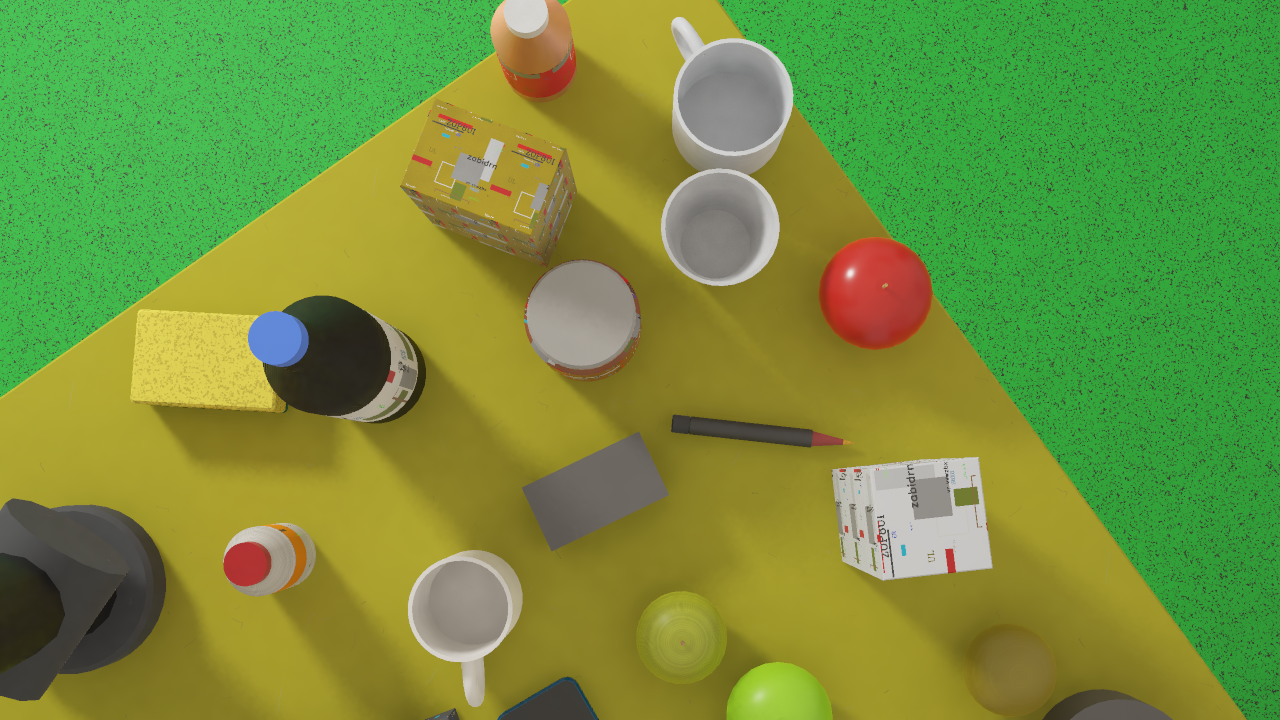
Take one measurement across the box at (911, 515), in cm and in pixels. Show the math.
Physical span ≈ 7.2 cm
Edges: (905, 461), (918, 576)
Span in the image = √((918 - 905)² + (576 - 461)²) = 116 px
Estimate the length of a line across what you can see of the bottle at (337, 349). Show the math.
Physical span ≈ 7.3 cm
Edges: (327, 415), (346, 300)
Span in the image = √((346 - 327)² + (415 - 300)²) = 117 px
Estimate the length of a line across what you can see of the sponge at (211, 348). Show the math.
Physical span ≈ 7.0 cm
Edges: (208, 408), (214, 313)
Span in the image = √((214 - 208)² + (408 - 313)²) = 95 px
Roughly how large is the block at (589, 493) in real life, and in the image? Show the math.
Physical span ≈ 9.4 cm
Edges: (537, 519), (653, 463)
Span in the image = √((653 - 537)² + (519 - 463)²) = 129 px
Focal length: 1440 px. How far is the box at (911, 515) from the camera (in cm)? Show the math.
Distance = focal length × physical span / span in the image = 1440 × 7.2 / 116 = 89.4 cm
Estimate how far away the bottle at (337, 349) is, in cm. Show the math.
Distance = focal length × physical span / span in the image = 1440 × 7.3 / 117 = 89.8 cm
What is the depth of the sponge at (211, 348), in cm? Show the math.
Distance = focal length × physical span / span in the image = 1440 × 7.0 / 95 = 106.1 cm
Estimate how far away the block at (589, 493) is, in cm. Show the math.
Distance = focal length × physical span / span in the image = 1440 × 9.4 / 129 = 104.9 cm
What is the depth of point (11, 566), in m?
0.911
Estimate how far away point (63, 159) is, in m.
1.920
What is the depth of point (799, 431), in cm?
108.7
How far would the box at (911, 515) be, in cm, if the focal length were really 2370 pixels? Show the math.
Distance = focal length × physical span / span in the image = 2370 × 7.2 / 116 = 147.1 cm
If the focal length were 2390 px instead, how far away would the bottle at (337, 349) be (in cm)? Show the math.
Distance = focal length × physical span / span in the image = 2390 × 7.3 / 117 = 149.1 cm
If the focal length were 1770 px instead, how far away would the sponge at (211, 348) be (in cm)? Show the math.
Distance = focal length × physical span / span in the image = 1770 × 7.0 / 95 = 130.4 cm
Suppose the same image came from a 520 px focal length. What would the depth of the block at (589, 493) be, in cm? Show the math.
Distance = focal length × physical span / span in the image = 520 × 9.4 / 129 = 37.9 cm
